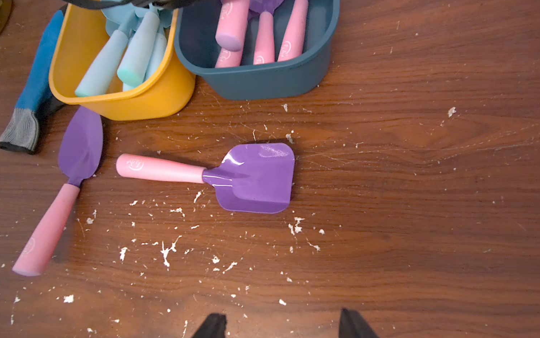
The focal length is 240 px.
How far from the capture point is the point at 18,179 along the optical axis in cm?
37.1

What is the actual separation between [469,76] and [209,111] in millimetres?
288

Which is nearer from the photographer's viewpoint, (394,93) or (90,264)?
(394,93)

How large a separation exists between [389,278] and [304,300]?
7.9 cm

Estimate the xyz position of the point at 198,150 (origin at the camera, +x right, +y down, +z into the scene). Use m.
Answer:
(-0.089, -0.020, 0.307)

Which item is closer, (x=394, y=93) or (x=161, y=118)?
(x=394, y=93)

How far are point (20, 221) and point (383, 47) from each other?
52.4 centimetres

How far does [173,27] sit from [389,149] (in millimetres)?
257

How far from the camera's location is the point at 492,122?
9.13 inches

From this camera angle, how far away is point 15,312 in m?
0.296

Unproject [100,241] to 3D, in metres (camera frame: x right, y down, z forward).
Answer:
(-0.210, 0.086, 0.299)

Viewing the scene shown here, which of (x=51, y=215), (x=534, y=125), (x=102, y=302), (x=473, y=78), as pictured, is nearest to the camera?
(x=534, y=125)

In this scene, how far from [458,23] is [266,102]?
0.222 meters

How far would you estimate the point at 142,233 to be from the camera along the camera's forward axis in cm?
28.9

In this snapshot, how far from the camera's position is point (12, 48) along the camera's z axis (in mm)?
486

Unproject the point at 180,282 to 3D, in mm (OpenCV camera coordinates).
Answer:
(-97, 116, 257)

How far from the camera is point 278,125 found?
289 millimetres

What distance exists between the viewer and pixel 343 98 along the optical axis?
27.8 centimetres

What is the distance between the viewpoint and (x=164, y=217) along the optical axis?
28.9 centimetres

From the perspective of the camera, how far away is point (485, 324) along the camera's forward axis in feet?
0.606

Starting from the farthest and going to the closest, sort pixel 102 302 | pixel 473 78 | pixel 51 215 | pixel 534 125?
pixel 51 215 > pixel 102 302 > pixel 473 78 > pixel 534 125

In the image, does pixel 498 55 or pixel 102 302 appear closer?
pixel 498 55

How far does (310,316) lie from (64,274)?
1.002 ft
